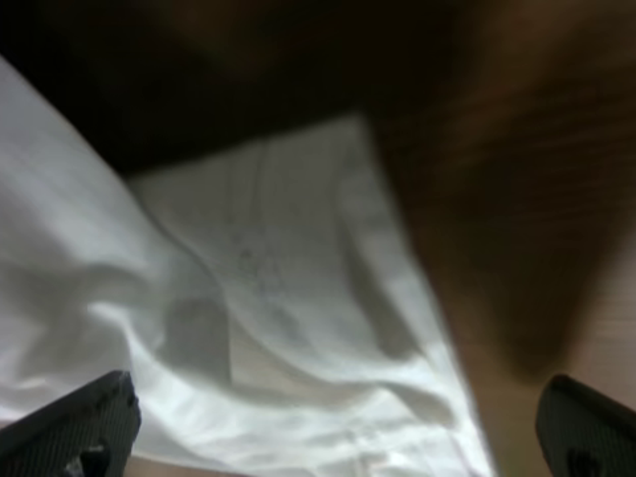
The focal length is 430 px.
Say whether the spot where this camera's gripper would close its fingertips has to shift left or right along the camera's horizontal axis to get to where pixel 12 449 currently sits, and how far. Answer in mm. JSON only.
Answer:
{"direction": "left", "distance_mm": 47}

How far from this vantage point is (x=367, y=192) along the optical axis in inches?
2.94

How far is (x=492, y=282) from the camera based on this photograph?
7.9 centimetres

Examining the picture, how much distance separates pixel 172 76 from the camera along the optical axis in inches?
2.80

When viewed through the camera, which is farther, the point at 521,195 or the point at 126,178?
the point at 126,178

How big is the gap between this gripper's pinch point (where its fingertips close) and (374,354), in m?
0.014

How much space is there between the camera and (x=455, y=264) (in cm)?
7.9

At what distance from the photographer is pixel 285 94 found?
0.067m

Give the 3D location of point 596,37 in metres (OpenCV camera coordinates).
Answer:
(0.032, -0.023, 0.047)

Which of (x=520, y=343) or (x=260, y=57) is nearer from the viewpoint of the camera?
(x=260, y=57)

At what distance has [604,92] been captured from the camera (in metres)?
0.051

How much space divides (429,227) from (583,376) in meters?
0.052

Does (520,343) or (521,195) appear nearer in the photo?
(521,195)

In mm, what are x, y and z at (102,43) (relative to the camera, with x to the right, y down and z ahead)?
(-35, -32, 71)

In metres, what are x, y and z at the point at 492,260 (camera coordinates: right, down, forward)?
(0.031, 0.004, 0.076)

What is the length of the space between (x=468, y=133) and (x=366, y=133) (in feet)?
0.050

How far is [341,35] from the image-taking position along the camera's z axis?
0.057m

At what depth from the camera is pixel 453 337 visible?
3.74 inches

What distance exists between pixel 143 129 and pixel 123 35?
0.057ft

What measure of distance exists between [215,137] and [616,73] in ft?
0.199

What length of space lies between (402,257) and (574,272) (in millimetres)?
30

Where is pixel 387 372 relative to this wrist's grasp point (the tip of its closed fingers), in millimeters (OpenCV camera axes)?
(13, -1, 13)

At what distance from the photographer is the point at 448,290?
0.280 feet
